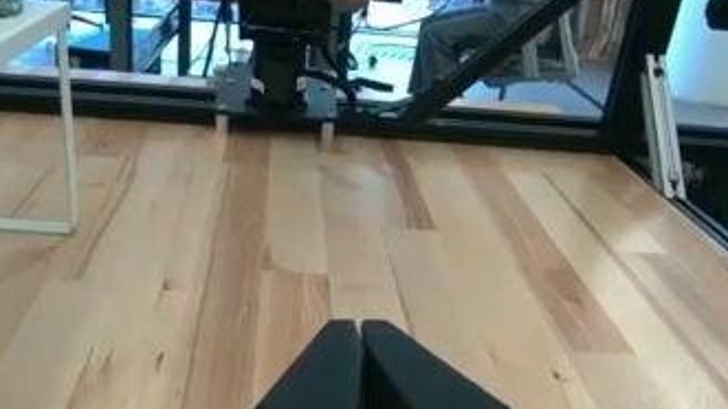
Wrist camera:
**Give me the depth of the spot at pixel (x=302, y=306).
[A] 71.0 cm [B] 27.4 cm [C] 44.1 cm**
[C]

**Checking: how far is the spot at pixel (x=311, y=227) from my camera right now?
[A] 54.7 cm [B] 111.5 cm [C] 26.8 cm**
[A]

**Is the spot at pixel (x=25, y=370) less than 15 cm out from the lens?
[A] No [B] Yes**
[A]

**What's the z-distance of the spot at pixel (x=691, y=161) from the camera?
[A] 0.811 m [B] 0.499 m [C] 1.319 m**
[A]

